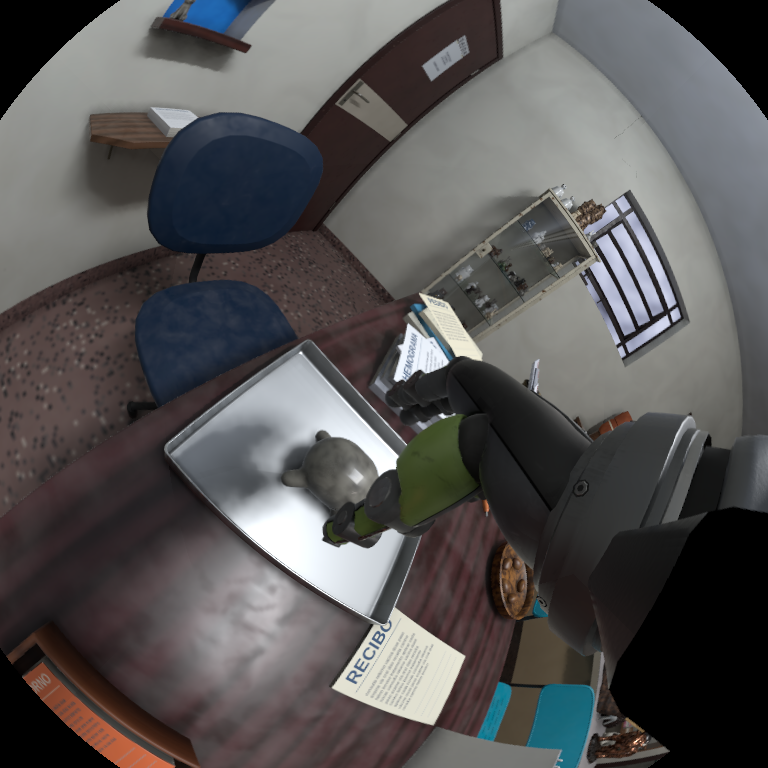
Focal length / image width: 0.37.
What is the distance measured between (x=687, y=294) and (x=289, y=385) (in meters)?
2.747

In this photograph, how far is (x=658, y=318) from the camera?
1481 mm

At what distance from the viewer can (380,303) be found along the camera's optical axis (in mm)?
2202

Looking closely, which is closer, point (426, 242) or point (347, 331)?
point (347, 331)

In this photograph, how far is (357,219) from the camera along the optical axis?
6.480ft

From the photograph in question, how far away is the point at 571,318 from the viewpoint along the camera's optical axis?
1.755m

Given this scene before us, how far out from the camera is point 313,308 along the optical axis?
1.595 m

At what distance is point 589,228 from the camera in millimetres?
1457

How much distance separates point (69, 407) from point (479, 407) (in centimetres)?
112.6

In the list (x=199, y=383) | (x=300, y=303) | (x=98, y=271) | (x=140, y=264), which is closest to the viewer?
(x=199, y=383)

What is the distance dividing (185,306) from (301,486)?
554 millimetres

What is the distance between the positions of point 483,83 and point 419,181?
99.4 centimetres

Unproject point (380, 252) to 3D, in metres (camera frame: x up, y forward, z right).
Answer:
(1.042, 2.061, -0.028)

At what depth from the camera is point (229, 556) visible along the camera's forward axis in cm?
16.4

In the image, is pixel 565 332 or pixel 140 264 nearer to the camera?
pixel 140 264

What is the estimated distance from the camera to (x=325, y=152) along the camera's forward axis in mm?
1208

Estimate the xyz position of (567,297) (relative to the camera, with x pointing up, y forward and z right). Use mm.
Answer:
(637, 1696, 1351)

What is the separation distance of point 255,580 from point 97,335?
44.37 inches

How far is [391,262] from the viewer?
2074 millimetres

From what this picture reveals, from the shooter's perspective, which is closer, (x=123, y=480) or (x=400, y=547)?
(x=123, y=480)

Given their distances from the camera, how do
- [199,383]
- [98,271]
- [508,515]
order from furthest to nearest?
[98,271], [199,383], [508,515]

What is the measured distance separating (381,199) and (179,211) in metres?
1.881

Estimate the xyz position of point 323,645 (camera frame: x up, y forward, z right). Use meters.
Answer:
(-0.226, 0.164, -0.052)
